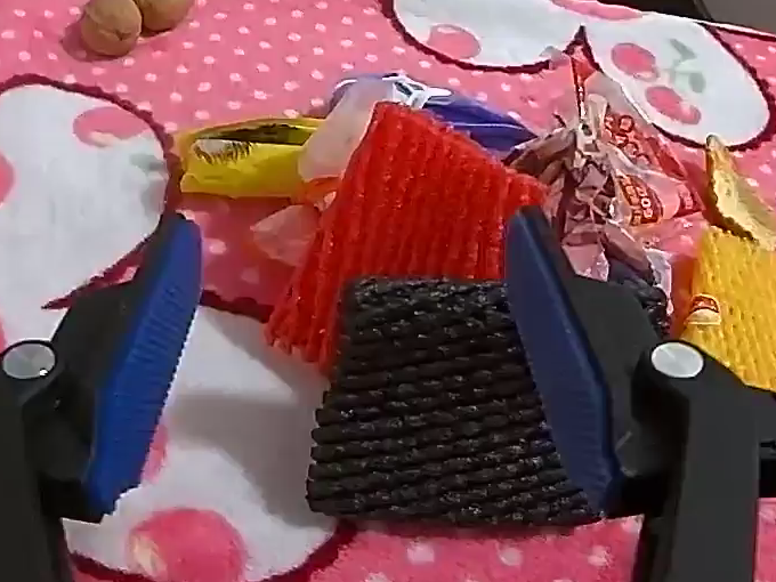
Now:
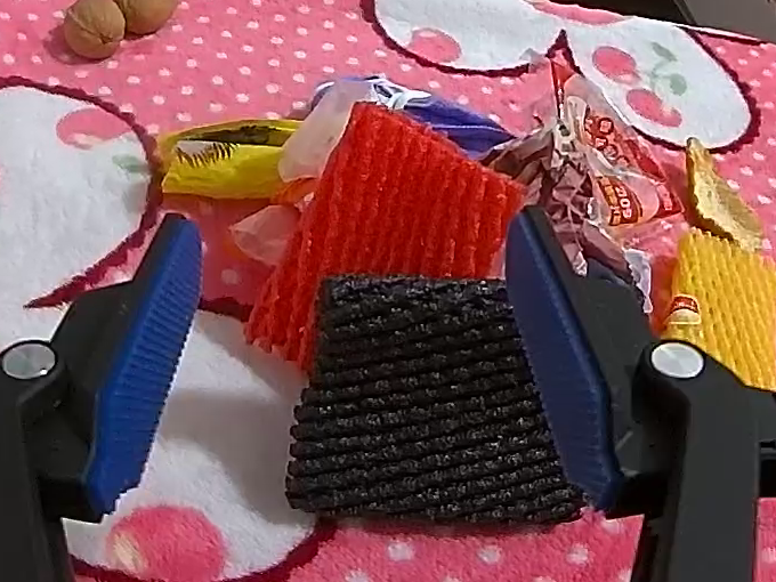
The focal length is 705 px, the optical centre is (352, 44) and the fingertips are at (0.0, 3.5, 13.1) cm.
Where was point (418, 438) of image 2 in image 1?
[440, 441]
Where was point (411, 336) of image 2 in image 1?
[435, 339]
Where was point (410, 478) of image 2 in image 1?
[432, 481]
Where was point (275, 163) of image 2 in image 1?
[295, 162]
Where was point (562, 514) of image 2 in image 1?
[582, 515]
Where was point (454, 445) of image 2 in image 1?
[477, 448]
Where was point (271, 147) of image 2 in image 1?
[290, 146]
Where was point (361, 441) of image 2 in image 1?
[383, 444]
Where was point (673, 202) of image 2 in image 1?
[694, 201]
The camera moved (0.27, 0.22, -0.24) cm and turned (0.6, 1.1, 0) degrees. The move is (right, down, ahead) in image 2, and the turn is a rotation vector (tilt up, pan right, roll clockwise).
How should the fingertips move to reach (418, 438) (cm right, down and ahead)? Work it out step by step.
Match in image 1: (440, 441)
Lens distortion: too large to triangulate
Depth by eye ≈ 17.5 cm
Right of the camera ≈ 1.8 cm
Down from the camera ≈ 11.1 cm
Offset = (right, down, depth) − fingertips = (1.8, 11.1, 17.5) − (0.0, 3.5, 13.1) = (1.8, 7.6, 4.4) cm
Would the fingertips close on that exact spot? no
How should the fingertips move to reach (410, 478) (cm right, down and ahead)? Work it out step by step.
Match in image 1: (432, 481)
Lens distortion: too large to triangulate
Depth by eye ≈ 17.3 cm
Right of the camera ≈ 1.6 cm
Down from the camera ≈ 12.4 cm
Offset = (right, down, depth) − fingertips = (1.6, 12.4, 17.3) − (0.0, 3.5, 13.1) = (1.6, 8.9, 4.2) cm
Would the fingertips close on that exact spot? no
